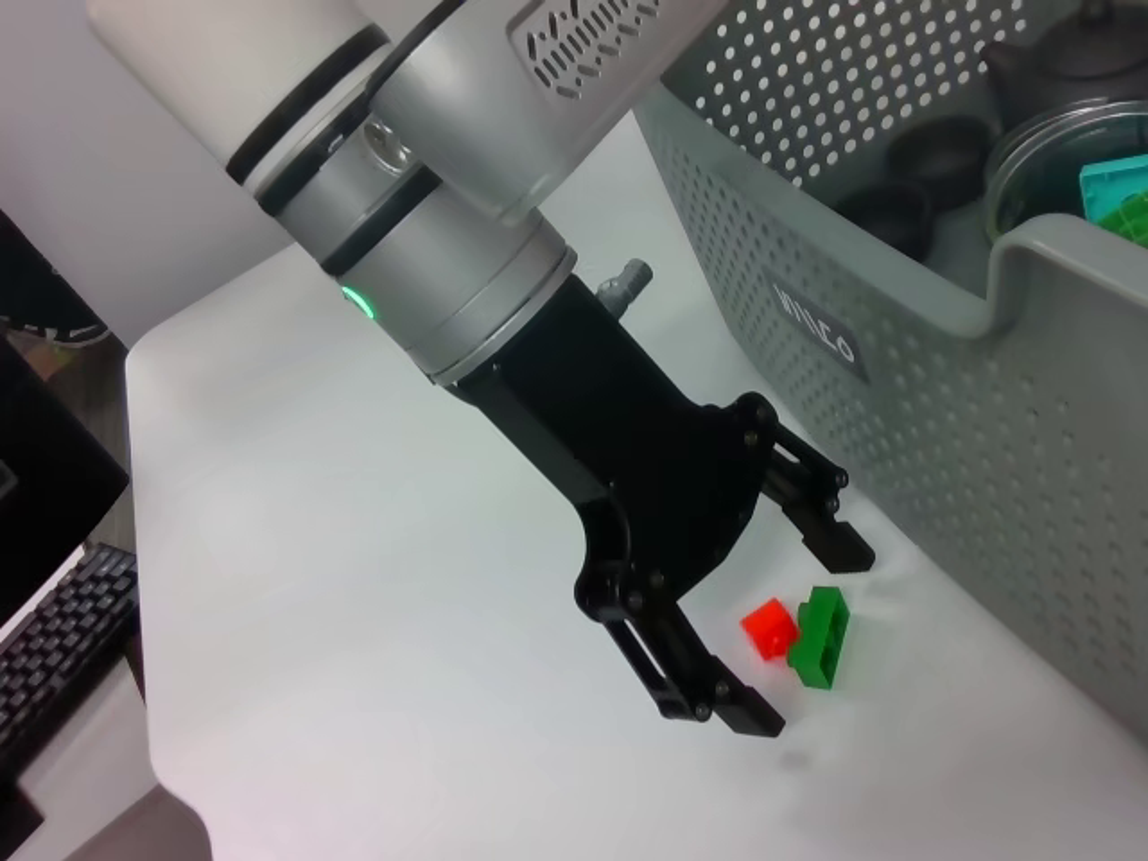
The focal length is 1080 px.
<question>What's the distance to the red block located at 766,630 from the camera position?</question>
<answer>0.37 metres</answer>
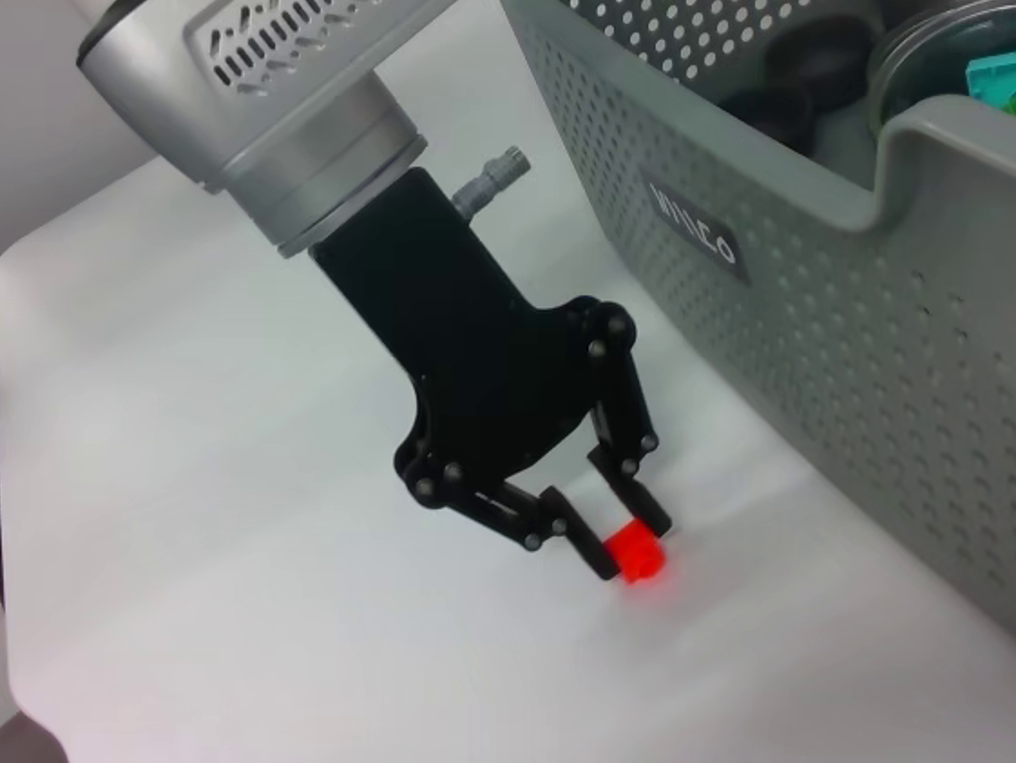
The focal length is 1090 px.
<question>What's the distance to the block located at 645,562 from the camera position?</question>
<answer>0.36 metres</answer>
